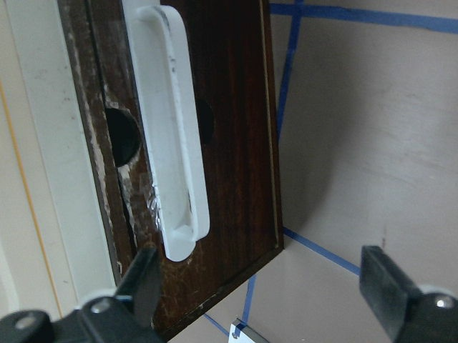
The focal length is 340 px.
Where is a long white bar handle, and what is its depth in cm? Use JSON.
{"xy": [156, 33], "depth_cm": 21.7}
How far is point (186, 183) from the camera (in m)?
0.227
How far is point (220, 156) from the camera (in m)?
0.298
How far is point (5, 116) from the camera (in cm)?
17.7
